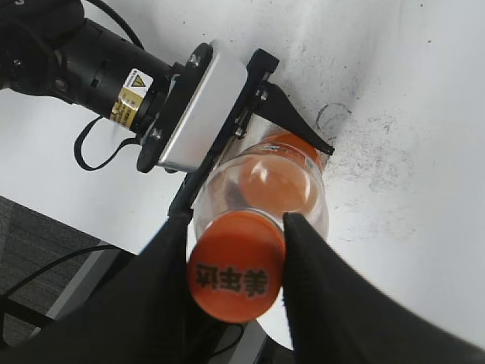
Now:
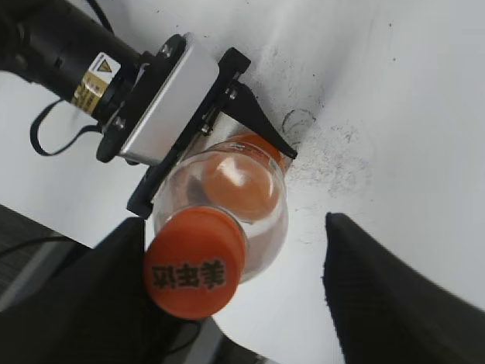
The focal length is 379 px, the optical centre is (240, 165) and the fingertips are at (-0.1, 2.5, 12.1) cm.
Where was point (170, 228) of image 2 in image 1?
[211, 233]
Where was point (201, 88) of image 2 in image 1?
[231, 93]
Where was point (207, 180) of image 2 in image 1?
[244, 184]
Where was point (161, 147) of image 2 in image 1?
[197, 153]
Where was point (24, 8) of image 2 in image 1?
[59, 35]
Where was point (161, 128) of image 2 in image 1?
[196, 135]
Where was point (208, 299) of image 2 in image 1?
[249, 305]
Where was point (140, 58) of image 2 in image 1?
[171, 70]
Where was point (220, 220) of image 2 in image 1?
[259, 223]
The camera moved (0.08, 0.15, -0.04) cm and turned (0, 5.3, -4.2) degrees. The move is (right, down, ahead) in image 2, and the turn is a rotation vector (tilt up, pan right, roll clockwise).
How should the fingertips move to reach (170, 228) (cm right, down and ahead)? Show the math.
Match in image 1: (211, 233)
Lens distortion: small
With the camera's turn undone = (211, 233) rotated by (0, -5.3, 4.2) degrees = (170, 230)
Shift in y = 230 - 228 = 2 px, too small to triangulate
Estimated depth ≈ 11.0 cm
Right of the camera = (x - centre x) · depth / focal length = (170 - 240) · 11.0 / 379 = -2.0 cm
Down from the camera = (y - centre y) · depth / focal length = (228 - 165) · 11.0 / 379 = 1.8 cm
Offset = (right, down, depth) - fingertips = (-2.0, 1.8, 11.0) - (-0.1, 2.5, 12.1) = (-1.9, -0.7, -1.1) cm
Between the fingers? maybe
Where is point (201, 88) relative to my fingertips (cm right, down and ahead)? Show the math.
Match in image 1: (231, 93)
Lens distortion: small
With the camera's turn undone = (231, 93) rotated by (0, -5.3, 4.2) degrees = (201, 91)
Shift in y = 91 - 88 = 3 px, too small to triangulate
Estimated depth ≈ 19.9 cm
Right of the camera = (x - centre x) · depth / focal length = (201 - 240) · 19.9 / 379 = -2.0 cm
Down from the camera = (y - centre y) · depth / focal length = (88 - 165) · 19.9 / 379 = -4.0 cm
Offset = (right, down, depth) - fingertips = (-2.0, -4.0, 19.9) - (-0.1, 2.5, 12.1) = (-1.9, -6.5, 7.8) cm
Between the fingers? no
